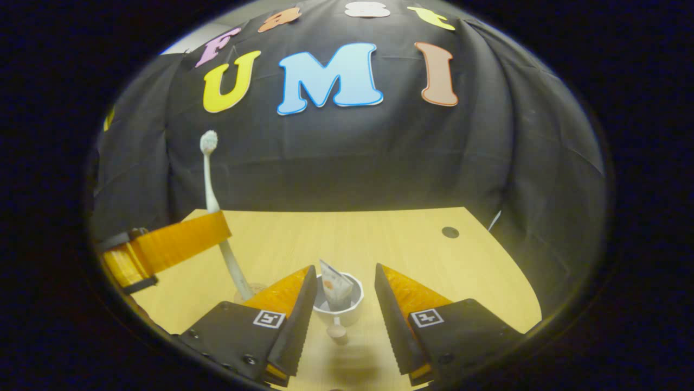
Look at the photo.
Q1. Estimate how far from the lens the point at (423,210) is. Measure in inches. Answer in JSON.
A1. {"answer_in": 22.4}

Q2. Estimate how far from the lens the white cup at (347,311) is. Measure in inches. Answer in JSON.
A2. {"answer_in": 6.8}

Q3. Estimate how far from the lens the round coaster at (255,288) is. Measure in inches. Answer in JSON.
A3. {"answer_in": 10.8}

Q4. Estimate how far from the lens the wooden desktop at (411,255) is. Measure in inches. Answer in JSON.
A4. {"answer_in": 14.8}

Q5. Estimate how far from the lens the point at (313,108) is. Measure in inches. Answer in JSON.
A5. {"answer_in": 18.7}

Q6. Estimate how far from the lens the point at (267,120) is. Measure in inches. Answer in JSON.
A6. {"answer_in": 19.4}

